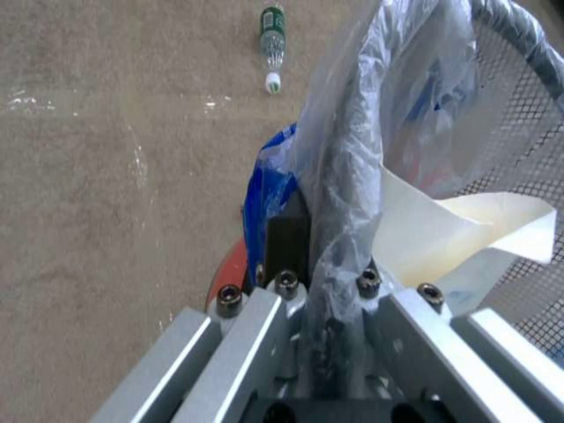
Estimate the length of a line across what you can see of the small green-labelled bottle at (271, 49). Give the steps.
True size ≈ 5.4 cm
Edge pixels: (261, 49), (285, 49)
Apparent size = 285 − 261 = 24 px
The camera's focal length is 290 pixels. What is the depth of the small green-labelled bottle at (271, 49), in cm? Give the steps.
Depth = focal length × true size / apparent size = 290 × 5.4 / 24 = 65.2 cm
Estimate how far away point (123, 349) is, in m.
0.388
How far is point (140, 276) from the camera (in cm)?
42.4
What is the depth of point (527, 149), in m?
0.166
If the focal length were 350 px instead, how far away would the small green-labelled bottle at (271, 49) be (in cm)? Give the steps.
Depth = focal length × true size / apparent size = 350 × 5.4 / 24 = 78.8 cm
